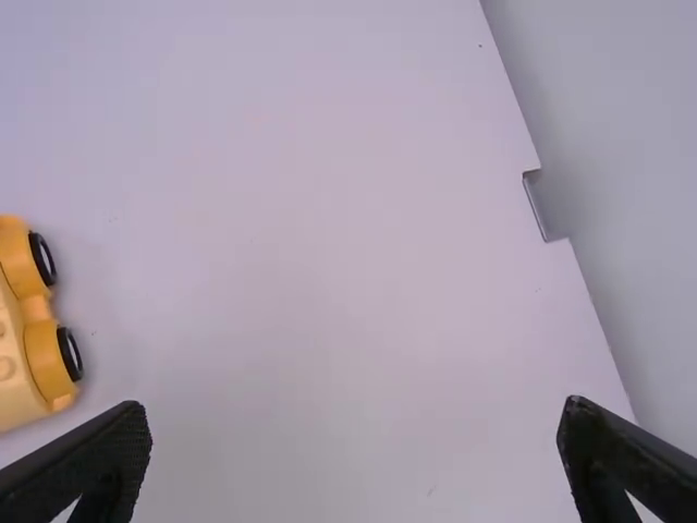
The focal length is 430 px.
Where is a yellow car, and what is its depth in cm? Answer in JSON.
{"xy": [39, 354], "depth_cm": 18.3}
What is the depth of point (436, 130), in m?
0.344
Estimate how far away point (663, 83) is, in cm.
30.8
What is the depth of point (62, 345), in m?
0.192
